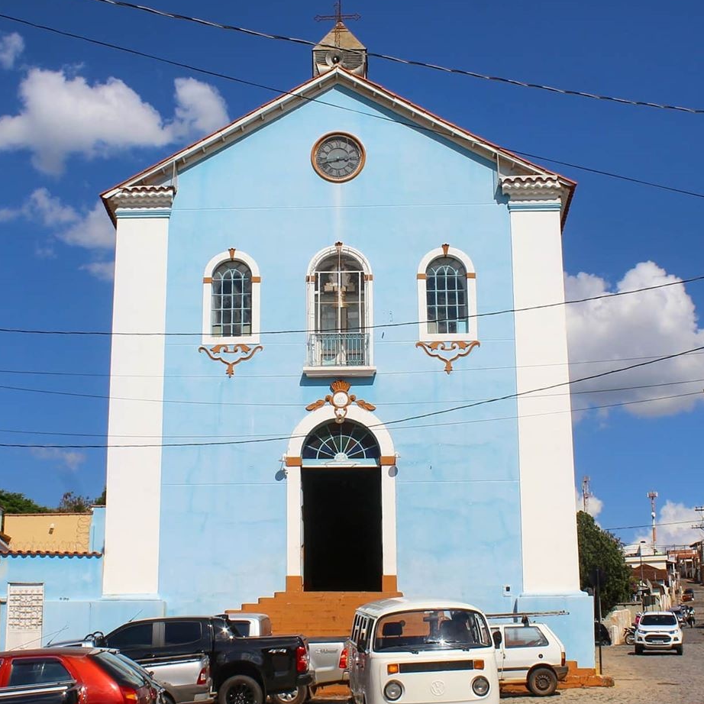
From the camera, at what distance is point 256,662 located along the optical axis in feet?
55.2

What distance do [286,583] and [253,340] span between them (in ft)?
17.3

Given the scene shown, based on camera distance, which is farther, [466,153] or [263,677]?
[466,153]

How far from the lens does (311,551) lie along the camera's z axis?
31685 mm

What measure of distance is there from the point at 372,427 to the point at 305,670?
773cm

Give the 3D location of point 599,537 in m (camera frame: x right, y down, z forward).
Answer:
(13.52, 10.17, 60.70)

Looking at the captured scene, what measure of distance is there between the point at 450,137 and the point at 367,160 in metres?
1.93

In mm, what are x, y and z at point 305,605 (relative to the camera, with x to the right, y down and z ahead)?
(-944, 5173, 22655)

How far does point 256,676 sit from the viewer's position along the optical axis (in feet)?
55.5

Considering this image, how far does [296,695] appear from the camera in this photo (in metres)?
18.0

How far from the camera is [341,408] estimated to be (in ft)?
78.6

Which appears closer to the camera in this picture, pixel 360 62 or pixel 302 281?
pixel 302 281

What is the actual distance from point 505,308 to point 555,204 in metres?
2.58

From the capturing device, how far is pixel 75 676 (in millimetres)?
11670

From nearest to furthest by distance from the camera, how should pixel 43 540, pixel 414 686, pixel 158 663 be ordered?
pixel 414 686 → pixel 158 663 → pixel 43 540

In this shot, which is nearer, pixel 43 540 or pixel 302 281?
pixel 302 281

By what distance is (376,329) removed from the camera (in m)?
24.3

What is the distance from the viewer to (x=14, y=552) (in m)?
24.7

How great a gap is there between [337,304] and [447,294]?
2424 mm

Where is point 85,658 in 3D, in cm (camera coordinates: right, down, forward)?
(-288, 332, 1199)

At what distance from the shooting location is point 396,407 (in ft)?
78.4

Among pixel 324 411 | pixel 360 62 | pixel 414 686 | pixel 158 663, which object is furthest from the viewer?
pixel 360 62

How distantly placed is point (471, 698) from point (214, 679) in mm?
4978
